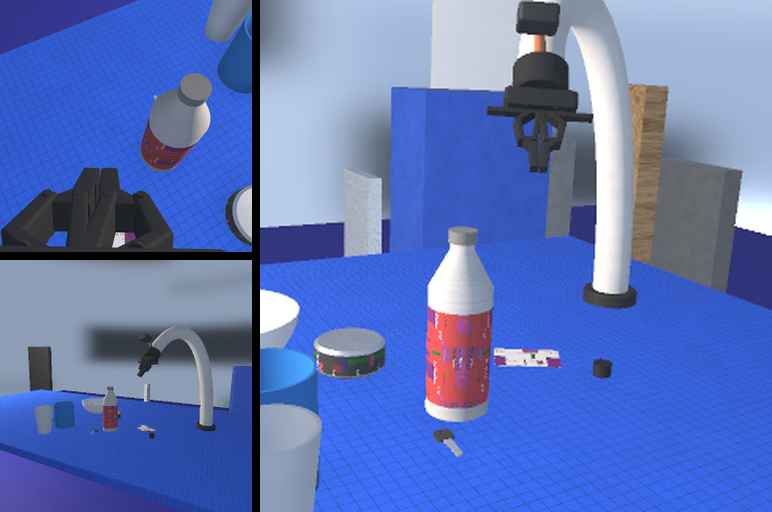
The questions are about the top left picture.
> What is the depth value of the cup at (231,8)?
Approximately 44 centimetres.
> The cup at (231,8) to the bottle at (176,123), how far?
About 29 centimetres apart.
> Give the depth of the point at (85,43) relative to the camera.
51 centimetres, roughly.
